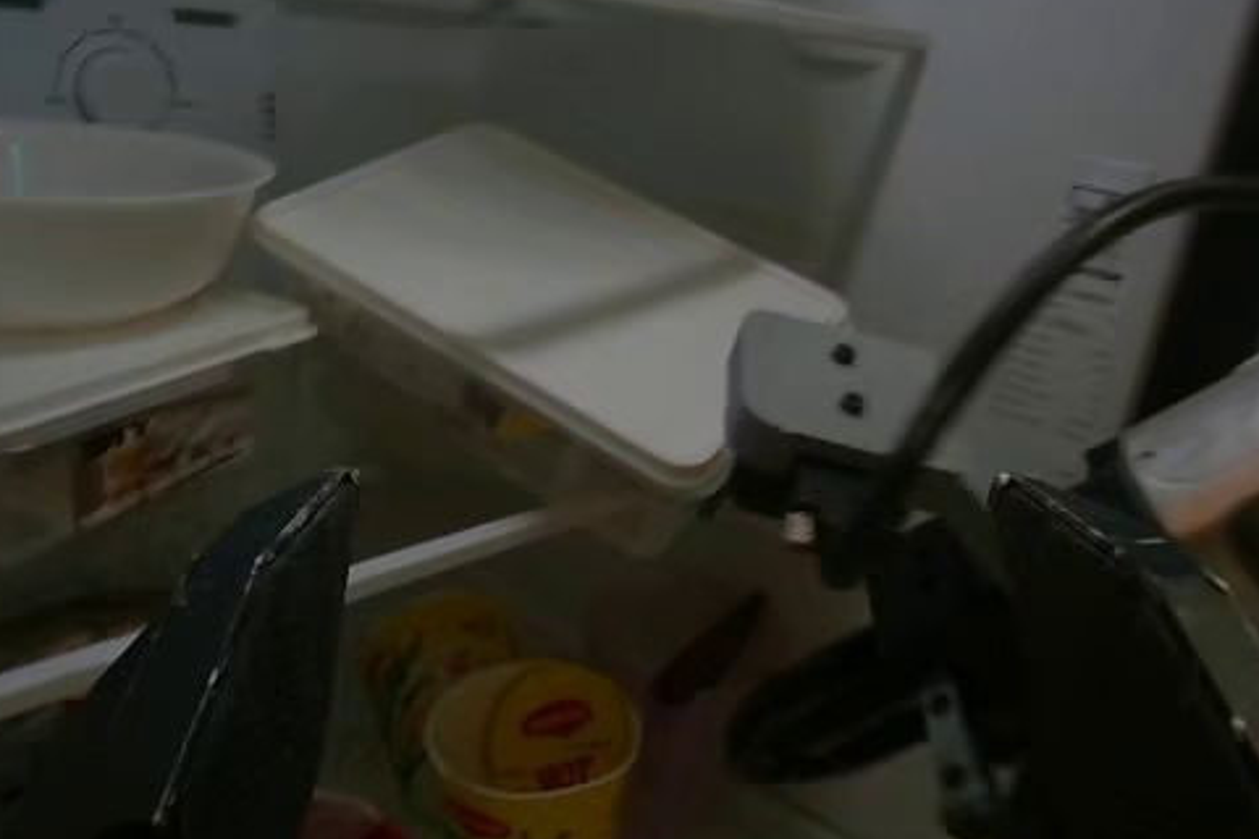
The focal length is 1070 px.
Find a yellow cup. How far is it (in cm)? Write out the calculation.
Pixel: (533, 745)
Edge pixels: (445, 827), (623, 798)
Span in pixels = √((623 − 445)² + (827 − 798)²) = 180 px
Actual span ≈ 7.0 cm
Depth = focal length × actual span / span in pixels = 1070 × 7.0 / 180 = 41.6 cm
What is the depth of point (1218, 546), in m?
0.257
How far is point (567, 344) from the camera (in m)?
0.378
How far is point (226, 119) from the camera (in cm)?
51.2
